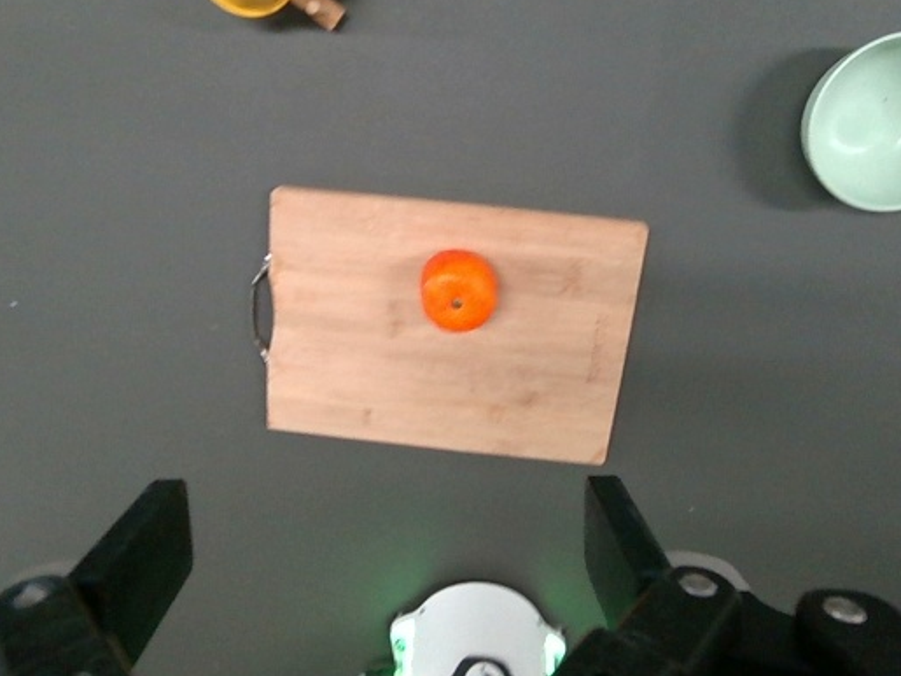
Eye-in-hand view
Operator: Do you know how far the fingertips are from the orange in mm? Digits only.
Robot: 391
